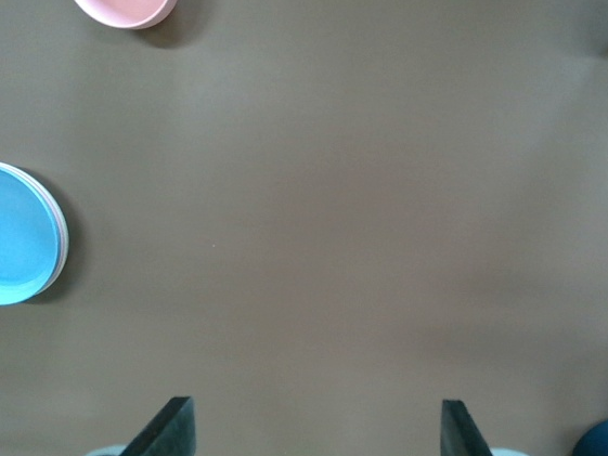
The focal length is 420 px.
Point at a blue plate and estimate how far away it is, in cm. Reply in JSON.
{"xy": [24, 237], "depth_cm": 60.0}
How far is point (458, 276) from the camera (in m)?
0.584
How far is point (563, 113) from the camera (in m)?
0.527
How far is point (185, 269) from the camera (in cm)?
60.8
